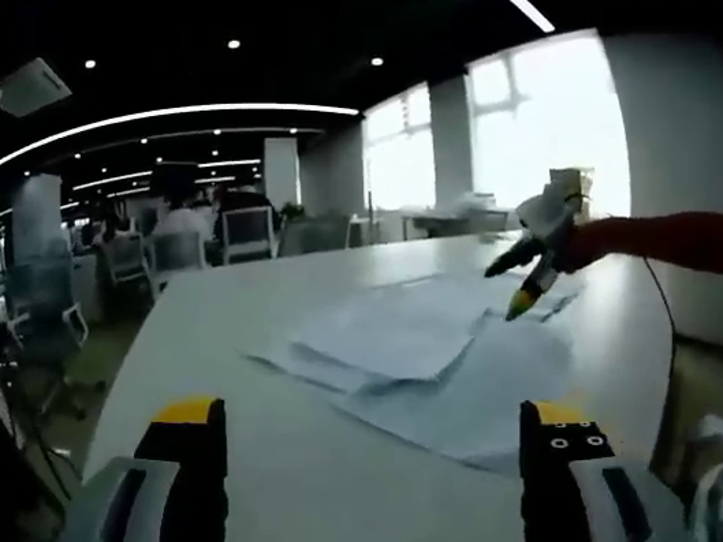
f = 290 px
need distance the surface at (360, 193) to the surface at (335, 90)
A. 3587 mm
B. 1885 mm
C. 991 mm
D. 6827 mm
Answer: B. 1885 mm
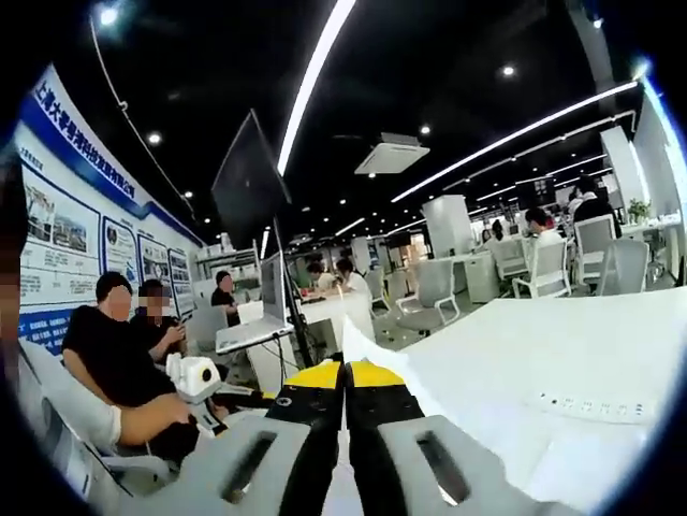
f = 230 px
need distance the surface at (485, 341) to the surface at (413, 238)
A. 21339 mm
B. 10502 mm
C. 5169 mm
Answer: C. 5169 mm
